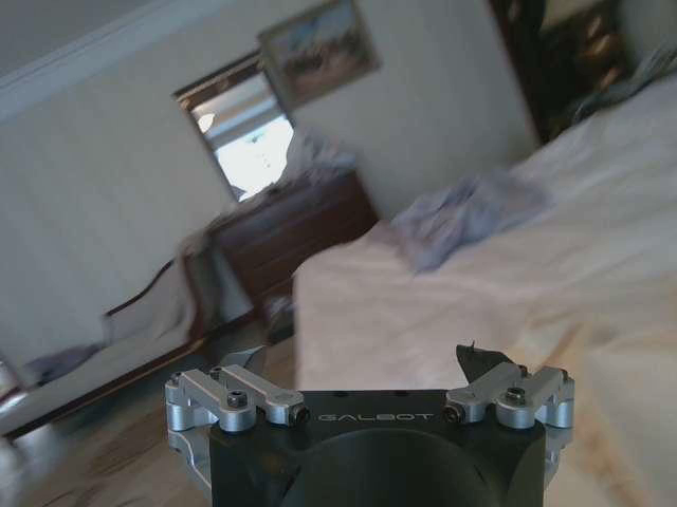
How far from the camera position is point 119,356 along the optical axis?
9.503 feet

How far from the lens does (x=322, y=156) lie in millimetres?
2948

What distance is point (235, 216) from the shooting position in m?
2.958

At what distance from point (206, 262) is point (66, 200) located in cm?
127.1

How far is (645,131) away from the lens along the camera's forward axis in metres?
1.134

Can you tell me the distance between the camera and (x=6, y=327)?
3.401 metres

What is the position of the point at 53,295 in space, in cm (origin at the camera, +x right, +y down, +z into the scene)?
(-235.9, 29.7, 339.3)

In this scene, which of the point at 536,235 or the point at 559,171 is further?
the point at 559,171

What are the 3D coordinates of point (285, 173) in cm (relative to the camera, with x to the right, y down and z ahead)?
(-41.0, -63.1, 308.0)

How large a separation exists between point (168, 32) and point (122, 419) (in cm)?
283.7

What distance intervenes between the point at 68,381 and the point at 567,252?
3.289 m

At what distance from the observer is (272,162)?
3.350 metres

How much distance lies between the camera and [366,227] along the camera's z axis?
3.058 metres

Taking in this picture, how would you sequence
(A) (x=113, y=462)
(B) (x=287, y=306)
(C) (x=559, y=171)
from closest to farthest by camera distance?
(C) (x=559, y=171) < (A) (x=113, y=462) < (B) (x=287, y=306)

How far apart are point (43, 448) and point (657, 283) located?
3.877 metres

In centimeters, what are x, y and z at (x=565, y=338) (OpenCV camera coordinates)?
(27.6, 9.8, 51.0)

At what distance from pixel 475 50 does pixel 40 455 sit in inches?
177.31

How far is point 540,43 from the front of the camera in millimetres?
3206

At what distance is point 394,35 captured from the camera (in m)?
3.272

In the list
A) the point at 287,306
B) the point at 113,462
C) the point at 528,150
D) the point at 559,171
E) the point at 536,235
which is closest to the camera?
the point at 536,235

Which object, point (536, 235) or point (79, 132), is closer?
point (536, 235)

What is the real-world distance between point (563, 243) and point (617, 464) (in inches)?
20.62

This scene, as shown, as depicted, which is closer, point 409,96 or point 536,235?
point 536,235
